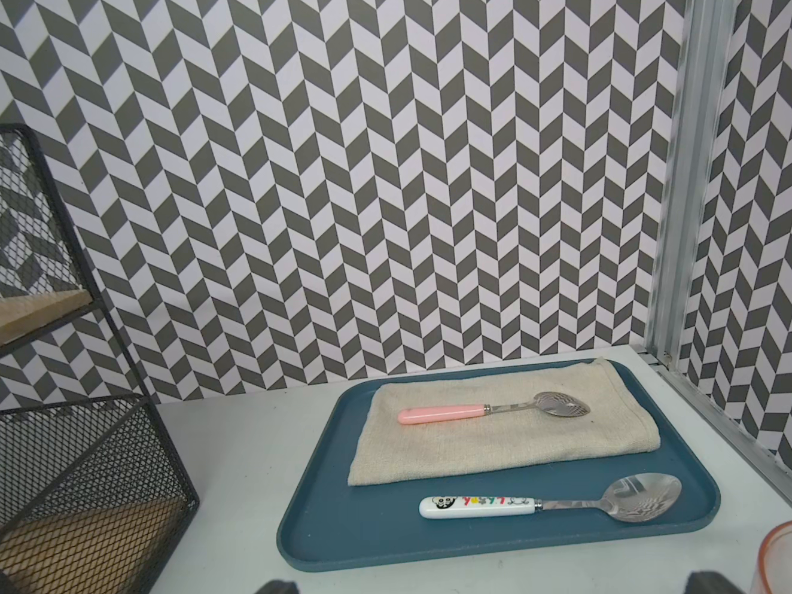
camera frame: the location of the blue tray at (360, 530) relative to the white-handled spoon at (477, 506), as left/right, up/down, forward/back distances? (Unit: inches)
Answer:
3.3 to the left / 0.6 down / 0.1 back
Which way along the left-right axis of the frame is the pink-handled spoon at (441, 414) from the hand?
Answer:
left
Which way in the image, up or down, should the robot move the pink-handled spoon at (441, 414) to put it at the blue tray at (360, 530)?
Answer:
down
